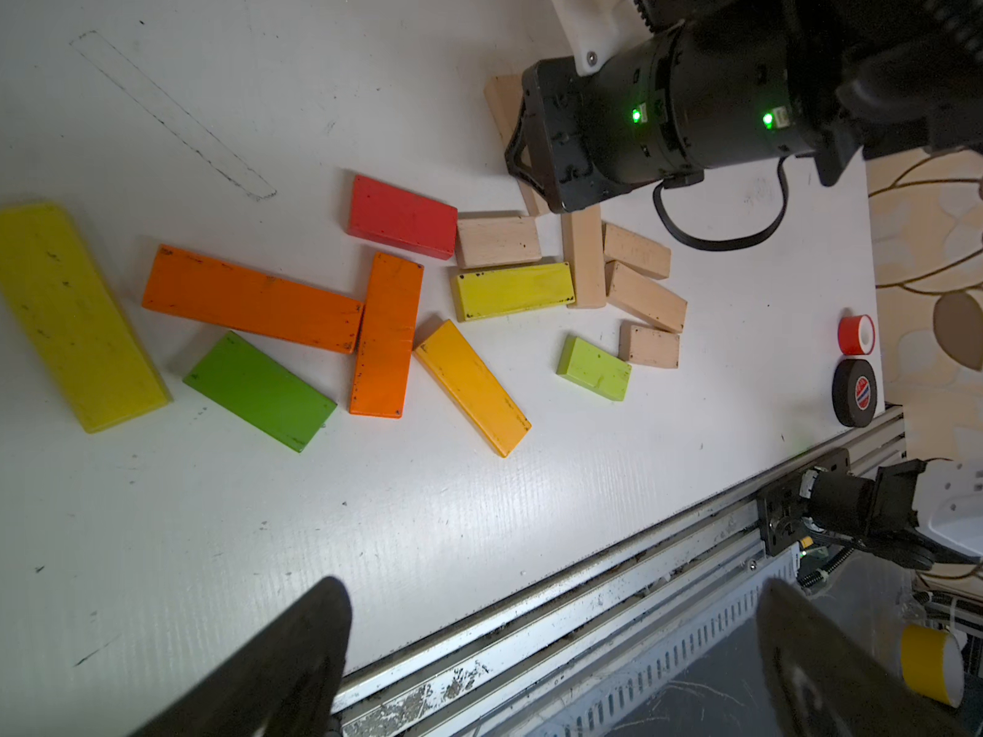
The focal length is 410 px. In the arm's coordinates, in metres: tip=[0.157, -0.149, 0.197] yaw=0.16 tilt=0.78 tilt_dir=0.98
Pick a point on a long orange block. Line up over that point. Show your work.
Long orange block: pixel (197, 287)
Spot straight below the gripper: (384, 475)
Gap right in the image ≈ -0.088 m
Gap up in the image ≈ 0.093 m
Image right, in the arm's axes = (cos(yaw), sin(yaw)) = (cos(0.16), sin(0.16)) = (0.987, 0.159)
Image up, in the arm's axes = (-sin(yaw), cos(yaw)) = (-0.159, 0.987)
Move = gap right · image right + gap up · image up = -0.088 · (0.987, 0.159) + 0.093 · (-0.159, 0.987) = (-0.102, 0.078) m
Target = tip + move = (0.157, -0.149) + (-0.102, 0.078) = (0.055, -0.071) m
Length of the move = √((-0.102)² + 0.078²) = 0.128 m
Lined up already (within 0.02 m)? 0.128 ≥ 0.02, so no
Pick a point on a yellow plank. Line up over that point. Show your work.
Yellow plank: pixel (443, 354)
Spot straight below the gripper: (384, 475)
Gap right in the image ≈ 0.029 m
Gap up in the image ≈ 0.068 m
Image right, in the arm's axes = (cos(yaw), sin(yaw)) = (cos(0.16), sin(0.16)) = (0.987, 0.159)
Image up, in the arm's axes = (-sin(yaw), cos(yaw)) = (-0.159, 0.987)
Move = gap right · image right + gap up · image up = 0.029 · (0.987, 0.159) + 0.068 · (-0.159, 0.987) = (0.018, 0.072) m
Target = tip + move = (0.157, -0.149) + (0.018, 0.072) = (0.175, -0.077) m
Length of the move = √(0.018² + 0.072²) = 0.074 m
Lined up already (within 0.02 m)? 0.074 ≥ 0.02, so no
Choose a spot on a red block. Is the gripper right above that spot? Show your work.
Red block: pixel (398, 218)
Spot straight below the gripper: (384, 475)
Gap right in the image ≈ 0.001 m
Gap up in the image ≈ 0.143 m
Image right, in the arm's axes = (cos(yaw), sin(yaw)) = (cos(0.16), sin(0.16)) = (0.987, 0.159)
Image up, in the arm's axes = (-sin(yaw), cos(yaw)) = (-0.159, 0.987)
Move = gap right · image right + gap up · image up = 0.001 · (0.987, 0.159) + 0.143 · (-0.159, 0.987) = (-0.022, 0.141) m
Target = tip + move = (0.157, -0.149) + (-0.022, 0.141) = (0.135, -0.008) m
Length of the move = √((-0.022)² + 0.141²) = 0.143 m
Lined up (within 0.02 m)? 0.143 ≥ 0.02, so no
